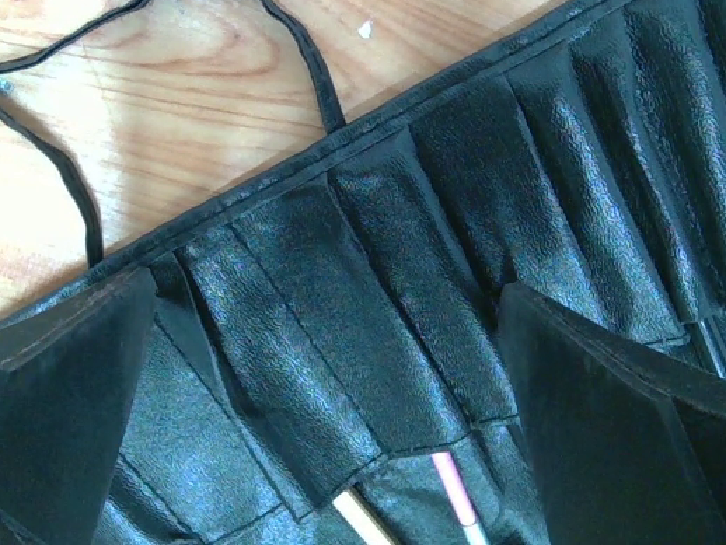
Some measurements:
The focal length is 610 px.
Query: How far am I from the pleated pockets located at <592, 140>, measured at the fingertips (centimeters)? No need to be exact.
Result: About 7 centimeters
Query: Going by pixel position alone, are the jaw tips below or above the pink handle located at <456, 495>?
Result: Above
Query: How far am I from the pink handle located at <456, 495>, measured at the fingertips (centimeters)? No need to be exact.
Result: About 8 centimeters
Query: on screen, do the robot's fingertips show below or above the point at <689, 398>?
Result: Above
